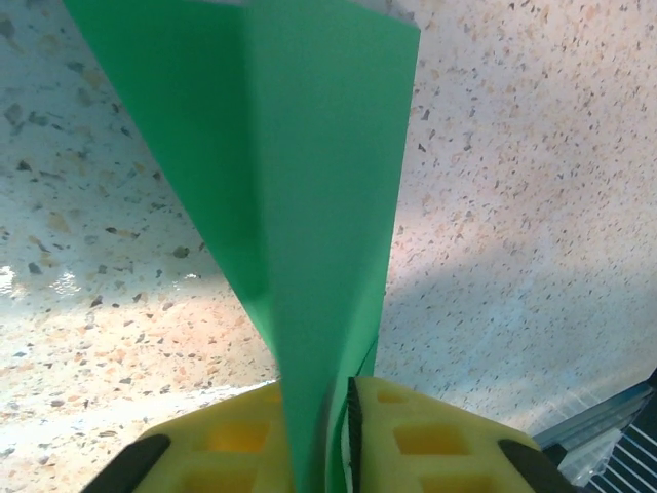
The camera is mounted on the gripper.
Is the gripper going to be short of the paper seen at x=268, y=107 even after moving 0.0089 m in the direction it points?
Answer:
Yes.
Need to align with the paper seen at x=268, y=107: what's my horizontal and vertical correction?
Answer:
Left 0.014 m / up 0.061 m.
